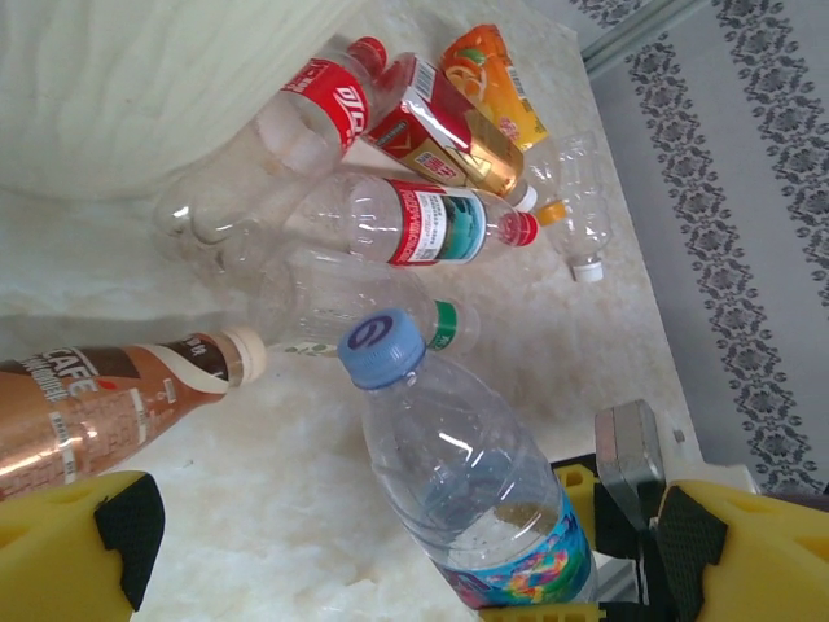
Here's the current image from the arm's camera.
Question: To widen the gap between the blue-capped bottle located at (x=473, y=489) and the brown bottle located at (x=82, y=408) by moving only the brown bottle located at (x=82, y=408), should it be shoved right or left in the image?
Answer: left

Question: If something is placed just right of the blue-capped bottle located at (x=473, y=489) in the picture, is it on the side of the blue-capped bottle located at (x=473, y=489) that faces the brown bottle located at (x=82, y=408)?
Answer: no

